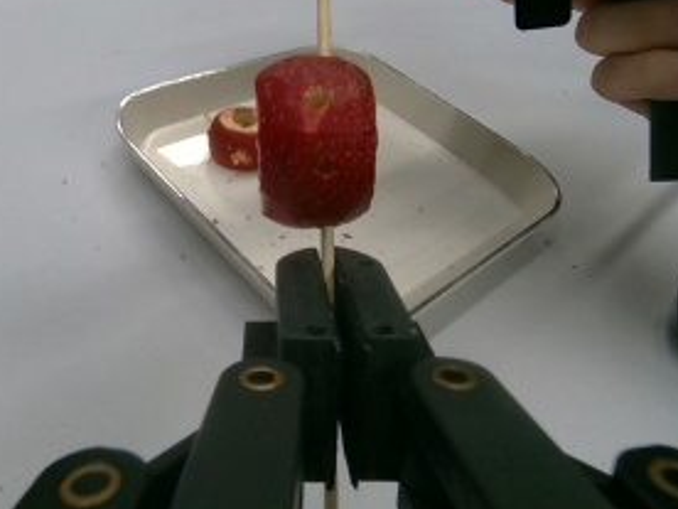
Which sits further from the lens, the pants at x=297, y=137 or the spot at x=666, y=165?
not found
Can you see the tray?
yes
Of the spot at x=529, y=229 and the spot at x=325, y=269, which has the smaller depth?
spot at x=325, y=269
